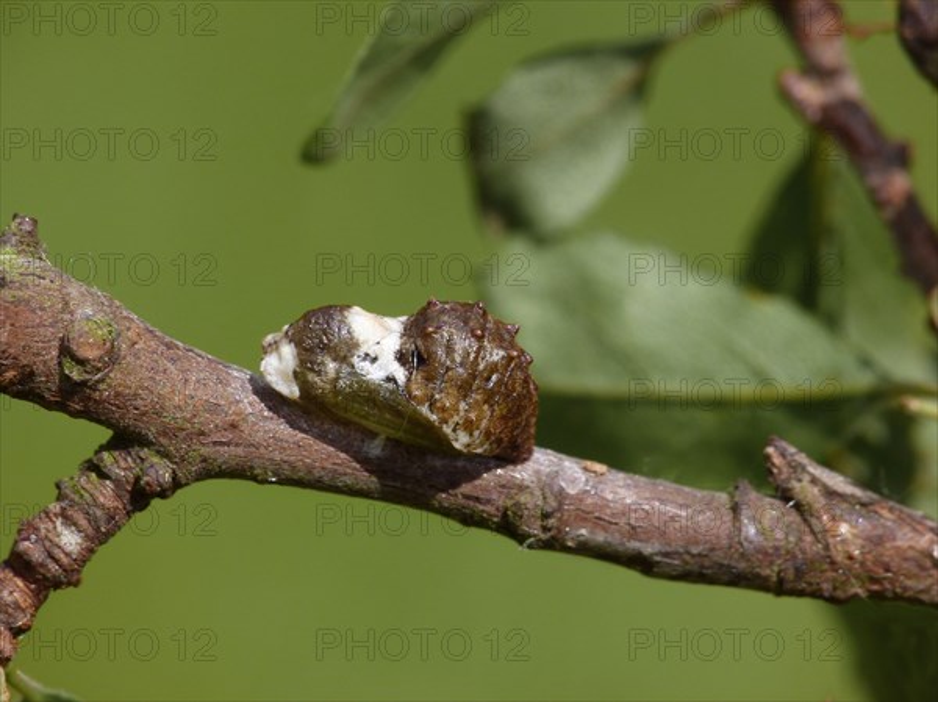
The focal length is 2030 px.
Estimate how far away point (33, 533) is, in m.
0.105
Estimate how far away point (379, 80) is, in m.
0.140
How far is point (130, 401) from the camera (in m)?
0.105
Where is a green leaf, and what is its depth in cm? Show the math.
Pixel: (679, 363)
Edges: (485, 294), (879, 426)
Span in pixels = sqrt((879 - 485)**2 + (426 - 294)**2) = 416 px
Actual span ~ 3.0 cm
Depth = focal length * actual span / span in pixels = 2030 * 3.0 / 416 = 14.6 cm
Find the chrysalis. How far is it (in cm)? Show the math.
Pixel: (411, 376)
Edges: (264, 344), (537, 401)
Span in pixels = sqrt((537 - 264)**2 + (401 - 344)**2) = 279 px
Actual span ~ 1.4 cm
Depth = focal length * actual span / span in pixels = 2030 * 1.4 / 279 = 10.2 cm
